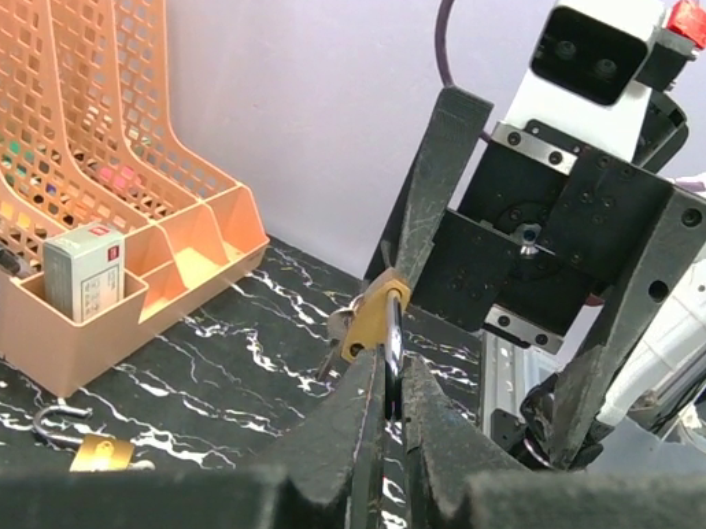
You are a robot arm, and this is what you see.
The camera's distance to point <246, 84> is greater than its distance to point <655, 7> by 59 centimeters.
